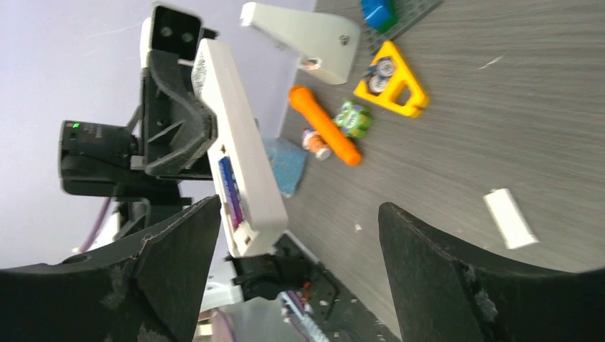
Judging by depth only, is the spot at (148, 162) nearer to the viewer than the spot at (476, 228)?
Yes

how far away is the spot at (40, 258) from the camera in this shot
Approximately 628 mm

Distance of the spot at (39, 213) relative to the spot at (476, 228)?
Approximately 759 mm

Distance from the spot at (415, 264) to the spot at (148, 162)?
Approximately 196 mm

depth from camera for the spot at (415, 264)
Approximately 101 mm

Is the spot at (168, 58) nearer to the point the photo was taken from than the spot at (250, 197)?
No

